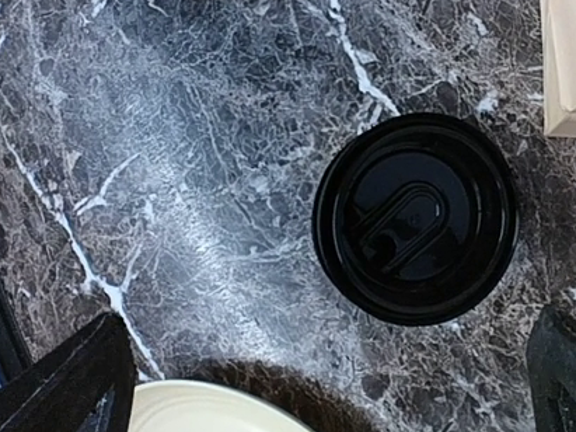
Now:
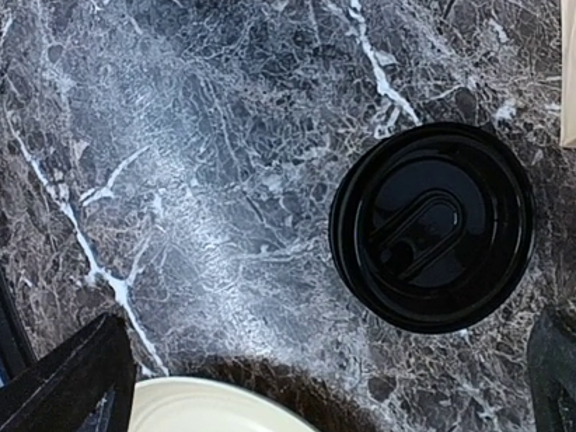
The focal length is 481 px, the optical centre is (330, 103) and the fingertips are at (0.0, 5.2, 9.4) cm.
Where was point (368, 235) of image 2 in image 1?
[349, 230]
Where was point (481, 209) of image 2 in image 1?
[464, 200]
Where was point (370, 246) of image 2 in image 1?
[353, 241]
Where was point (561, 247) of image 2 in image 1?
[550, 237]
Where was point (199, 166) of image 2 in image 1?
[188, 170]
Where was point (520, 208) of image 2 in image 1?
[502, 196]
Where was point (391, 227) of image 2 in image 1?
[372, 221]
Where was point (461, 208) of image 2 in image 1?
[443, 199]
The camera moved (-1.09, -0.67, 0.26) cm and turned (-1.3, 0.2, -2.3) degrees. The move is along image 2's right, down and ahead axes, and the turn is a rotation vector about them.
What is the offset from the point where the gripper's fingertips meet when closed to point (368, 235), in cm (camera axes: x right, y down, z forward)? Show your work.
Same point in image 1: (349, 230)
Lens distortion: small
Without the rotation = (349, 230) rotated by (1.3, -0.2, 2.3) degrees = (342, 219)
Parallax in x = 342 - 368 = -26 px
Pixels from centre = 342 - 330 = 12 px
Depth = (focal length * move right - pixels from centre * move ahead) / parallax = (481 * (-1.09) - 12 * 0.26) / (-26) = (-524.29 - 3.12) / (-26) = -527.41 / (-26) = 20.3 cm
Right of the camera: about 1.7 cm
Down from the camera: about 5.7 cm
From the fingertips = (right, down, depth) - fingertips = (1.7, 5.7, 20.3) - (0.0, 5.2, 9.4) = (1.7, 0.5, 10.9) cm
Would closing now pinch that exact spot? no
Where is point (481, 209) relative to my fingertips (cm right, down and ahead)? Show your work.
Same point in image 1: (464, 200)
Lens distortion: too large to triangulate
Depth by eye: about 20.1 cm
Right of the camera: about 6.7 cm
Down from the camera: about 4.7 cm
From the fingertips = (right, down, depth) - fingertips = (6.7, 4.7, 20.1) - (0.0, 5.2, 9.4) = (6.7, -0.5, 10.7) cm
Would closing now pinch that exact spot? no
